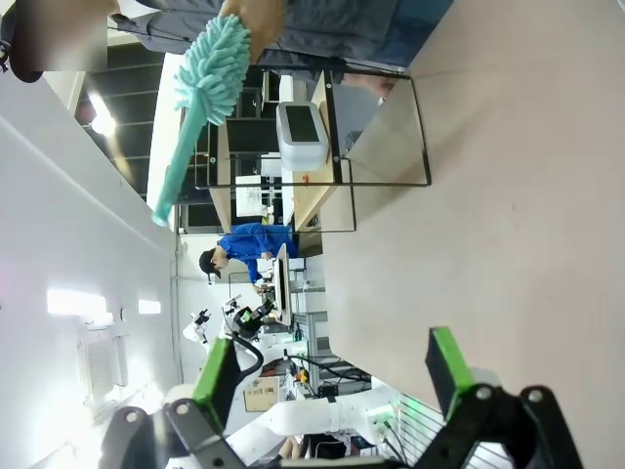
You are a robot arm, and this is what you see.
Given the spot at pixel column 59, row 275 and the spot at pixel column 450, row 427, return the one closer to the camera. spot at pixel column 450, row 427
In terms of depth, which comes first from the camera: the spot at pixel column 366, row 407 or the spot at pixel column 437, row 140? spot at pixel column 437, row 140
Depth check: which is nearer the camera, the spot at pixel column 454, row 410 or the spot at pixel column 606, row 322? spot at pixel column 454, row 410
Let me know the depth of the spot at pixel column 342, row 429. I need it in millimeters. 991
